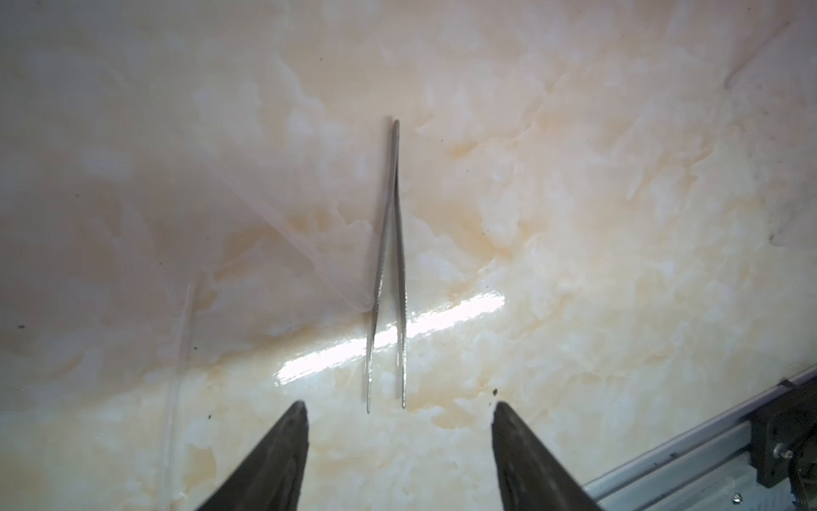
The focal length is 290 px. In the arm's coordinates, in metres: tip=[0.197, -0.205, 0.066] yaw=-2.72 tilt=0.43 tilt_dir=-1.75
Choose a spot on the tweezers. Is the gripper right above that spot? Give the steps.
Tweezers: at (392, 194)
Spot straight below the gripper: (365, 342)
Offset right in the image ≈ 0.014 m
Offset up in the image ≈ 0.074 m
Image right, in the arm's axes = (cos(yaw), sin(yaw)) = (cos(-2.72), sin(-2.72)) = (-0.912, -0.409)
Image up, in the arm's axes = (-sin(yaw), cos(yaw)) = (0.409, -0.912)
Move = offset right * image right + offset up * image up = 0.014 * (-0.912, -0.409) + 0.074 * (0.409, -0.912) = (0.017, -0.073) m
Target = tip + move = (0.197, -0.205) + (0.017, -0.073) = (0.214, -0.278) m
Distance to move = sqrt(0.017^2 + (-0.073)^2) = 0.075 m
Lined up (within 0.02 m)? 0.075 >= 0.02, so no
